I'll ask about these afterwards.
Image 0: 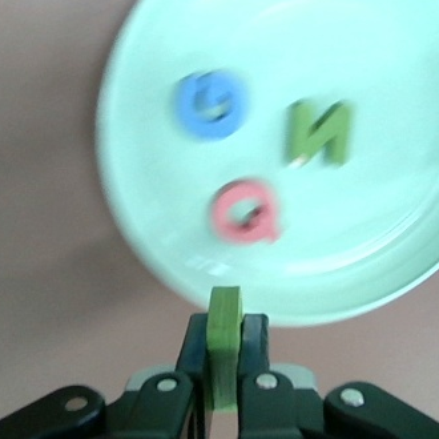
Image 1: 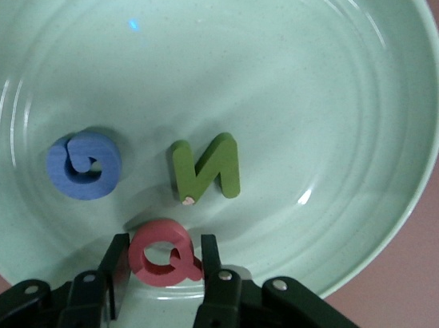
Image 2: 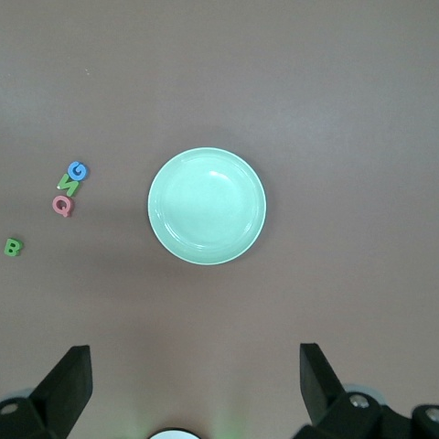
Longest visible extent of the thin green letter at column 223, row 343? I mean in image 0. roughly 3.4 cm
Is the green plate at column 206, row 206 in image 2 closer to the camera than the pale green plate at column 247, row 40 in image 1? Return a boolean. false
